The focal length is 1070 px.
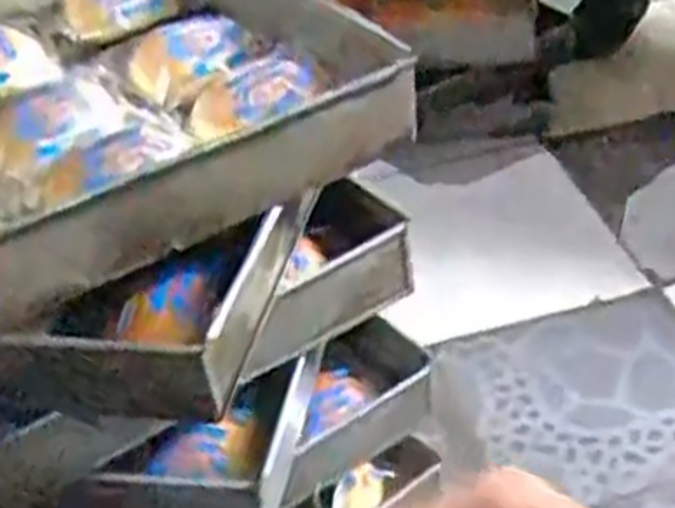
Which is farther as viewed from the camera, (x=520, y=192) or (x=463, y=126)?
(x=463, y=126)

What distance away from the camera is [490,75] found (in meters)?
1.646

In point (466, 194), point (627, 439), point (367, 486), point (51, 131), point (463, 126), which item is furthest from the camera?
point (463, 126)

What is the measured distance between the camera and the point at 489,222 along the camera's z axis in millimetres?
1544

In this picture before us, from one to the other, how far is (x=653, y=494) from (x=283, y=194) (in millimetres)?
606

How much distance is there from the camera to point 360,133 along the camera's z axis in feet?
2.446

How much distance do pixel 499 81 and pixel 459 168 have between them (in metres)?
0.171

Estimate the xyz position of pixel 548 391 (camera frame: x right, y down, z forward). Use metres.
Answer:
(0.246, 0.161, 1.234)

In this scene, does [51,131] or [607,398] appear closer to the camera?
[51,131]

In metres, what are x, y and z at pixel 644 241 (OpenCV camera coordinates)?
(0.440, -0.017, 1.524)

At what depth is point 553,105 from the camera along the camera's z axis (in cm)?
174.1

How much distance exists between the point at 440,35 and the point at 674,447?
714 millimetres

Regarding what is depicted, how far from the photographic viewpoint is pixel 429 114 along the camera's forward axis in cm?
169.2

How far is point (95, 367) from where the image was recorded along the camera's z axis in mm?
650

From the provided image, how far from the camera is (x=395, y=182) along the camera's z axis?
149.9 centimetres

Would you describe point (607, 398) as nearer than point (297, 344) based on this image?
No

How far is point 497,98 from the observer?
1692 millimetres

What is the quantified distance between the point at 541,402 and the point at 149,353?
2.296 feet

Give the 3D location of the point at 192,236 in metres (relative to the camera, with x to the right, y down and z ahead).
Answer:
(-0.092, -0.011, 0.689)

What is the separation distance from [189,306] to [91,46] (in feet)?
0.911

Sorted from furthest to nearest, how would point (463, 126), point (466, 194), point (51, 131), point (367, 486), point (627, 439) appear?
point (463, 126), point (466, 194), point (627, 439), point (367, 486), point (51, 131)

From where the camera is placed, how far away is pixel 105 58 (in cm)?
85.1

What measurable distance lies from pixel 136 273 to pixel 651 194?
98.9 cm
